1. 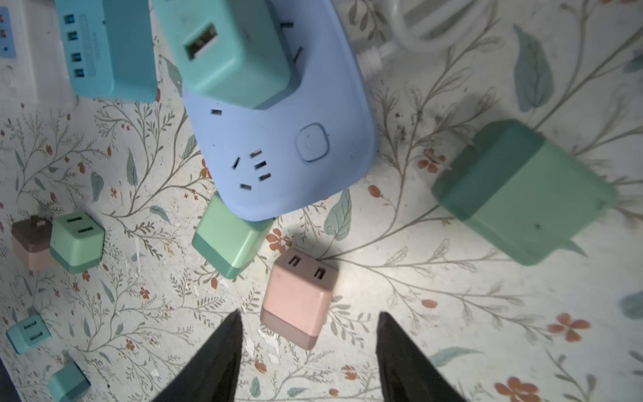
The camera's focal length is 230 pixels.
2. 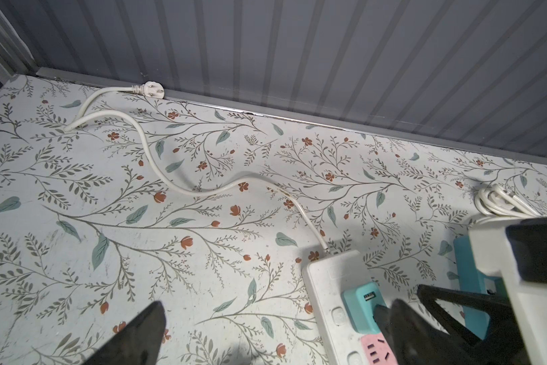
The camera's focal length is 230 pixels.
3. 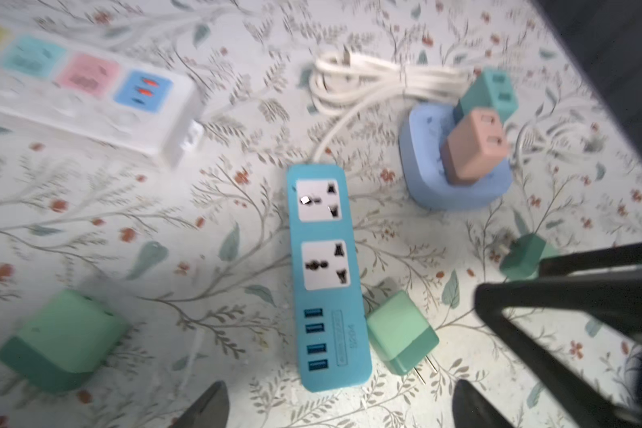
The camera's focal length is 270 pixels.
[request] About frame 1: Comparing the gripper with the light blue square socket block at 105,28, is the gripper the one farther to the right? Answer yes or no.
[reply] Yes
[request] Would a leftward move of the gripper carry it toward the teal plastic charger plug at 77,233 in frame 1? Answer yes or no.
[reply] Yes
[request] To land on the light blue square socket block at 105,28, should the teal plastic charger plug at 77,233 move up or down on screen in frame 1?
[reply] Up
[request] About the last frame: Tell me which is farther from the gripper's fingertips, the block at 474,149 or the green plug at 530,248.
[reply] The green plug
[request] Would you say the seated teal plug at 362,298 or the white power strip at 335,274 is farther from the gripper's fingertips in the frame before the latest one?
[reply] The white power strip
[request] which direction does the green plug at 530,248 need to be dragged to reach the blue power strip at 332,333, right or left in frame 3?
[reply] Left
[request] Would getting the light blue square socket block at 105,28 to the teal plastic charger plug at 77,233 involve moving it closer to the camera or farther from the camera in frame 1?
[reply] Farther
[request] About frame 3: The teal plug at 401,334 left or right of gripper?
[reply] Right
